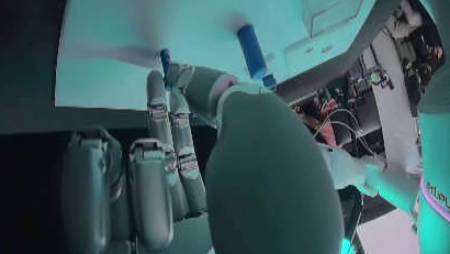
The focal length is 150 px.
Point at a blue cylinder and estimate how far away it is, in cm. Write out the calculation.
Position in the image: (256, 64)
Endpoints: (243, 27), (260, 78)
Size in pixels = √((260 − 243)² + (78 − 27)²) = 54 px
Physical size ≈ 4.3 cm
Distance from the camera = focal length × physical size / size in pixels = 150 × 4.3 / 54 = 11.9 cm
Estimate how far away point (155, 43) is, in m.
0.115
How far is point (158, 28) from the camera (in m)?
0.102
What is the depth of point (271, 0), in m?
0.106
